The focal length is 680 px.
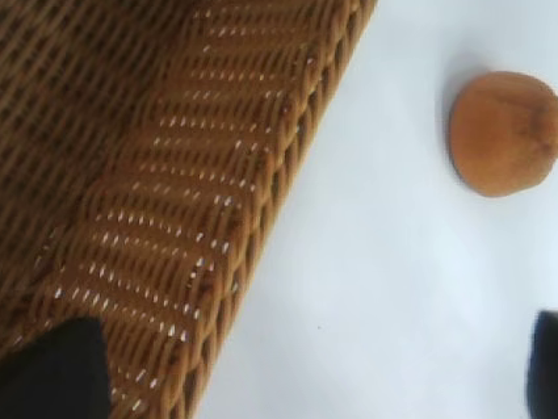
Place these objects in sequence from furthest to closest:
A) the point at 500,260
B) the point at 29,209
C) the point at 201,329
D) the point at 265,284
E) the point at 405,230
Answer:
1. the point at 500,260
2. the point at 405,230
3. the point at 265,284
4. the point at 29,209
5. the point at 201,329

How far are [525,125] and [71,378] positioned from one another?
0.366 metres

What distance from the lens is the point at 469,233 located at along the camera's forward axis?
464 millimetres

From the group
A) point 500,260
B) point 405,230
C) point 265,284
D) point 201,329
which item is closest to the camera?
point 201,329

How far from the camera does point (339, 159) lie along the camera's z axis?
384mm

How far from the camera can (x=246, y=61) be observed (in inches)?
10.26

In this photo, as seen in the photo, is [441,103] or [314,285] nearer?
[314,285]

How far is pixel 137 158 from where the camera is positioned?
0.269 m

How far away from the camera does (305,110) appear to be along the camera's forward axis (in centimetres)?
23.1

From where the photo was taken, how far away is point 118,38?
274mm

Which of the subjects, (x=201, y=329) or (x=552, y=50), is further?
(x=552, y=50)

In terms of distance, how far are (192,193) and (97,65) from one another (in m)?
0.070

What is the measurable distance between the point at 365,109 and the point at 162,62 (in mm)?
148

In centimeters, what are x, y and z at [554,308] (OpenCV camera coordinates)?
(22.5, 8.0, 54.1)

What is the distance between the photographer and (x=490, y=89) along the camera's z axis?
43.5 centimetres

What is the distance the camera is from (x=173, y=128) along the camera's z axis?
0.266 metres

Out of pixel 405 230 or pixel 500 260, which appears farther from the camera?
pixel 500 260

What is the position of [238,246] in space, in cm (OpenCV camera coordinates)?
(-1.3, 1.2, 21.3)

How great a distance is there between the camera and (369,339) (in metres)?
0.404

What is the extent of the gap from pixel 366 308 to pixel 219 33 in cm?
19.5

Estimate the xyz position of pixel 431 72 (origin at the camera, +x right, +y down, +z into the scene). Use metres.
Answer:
(0.098, -0.088, 0.432)

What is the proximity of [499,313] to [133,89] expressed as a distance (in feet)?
1.087

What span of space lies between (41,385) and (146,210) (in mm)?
155
